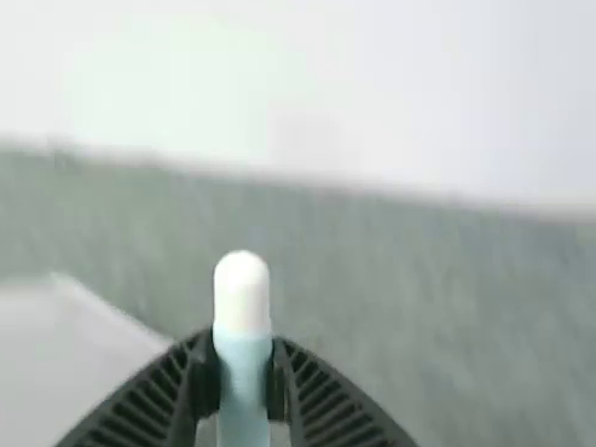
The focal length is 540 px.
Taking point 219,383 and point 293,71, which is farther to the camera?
point 293,71

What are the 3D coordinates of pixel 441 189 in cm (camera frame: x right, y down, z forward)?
(13.1, -3.1, 50.5)

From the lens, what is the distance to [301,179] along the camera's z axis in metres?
0.528

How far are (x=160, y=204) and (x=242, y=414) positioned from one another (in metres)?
0.401

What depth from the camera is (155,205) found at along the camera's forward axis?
0.503 metres

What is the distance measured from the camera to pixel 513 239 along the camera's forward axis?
461 millimetres

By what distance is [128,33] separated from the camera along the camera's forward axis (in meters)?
0.486

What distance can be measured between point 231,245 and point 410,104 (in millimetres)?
191

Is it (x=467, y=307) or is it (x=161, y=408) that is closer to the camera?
(x=161, y=408)

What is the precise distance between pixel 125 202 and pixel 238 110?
0.137m

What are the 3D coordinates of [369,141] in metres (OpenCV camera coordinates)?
(0.064, -0.073, 0.495)

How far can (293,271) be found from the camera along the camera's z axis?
43.7 cm

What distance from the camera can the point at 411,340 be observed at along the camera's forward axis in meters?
0.385

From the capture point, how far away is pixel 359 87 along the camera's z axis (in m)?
0.466

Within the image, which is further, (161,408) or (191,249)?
(191,249)

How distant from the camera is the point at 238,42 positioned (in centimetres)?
46.6

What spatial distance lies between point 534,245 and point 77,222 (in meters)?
0.395
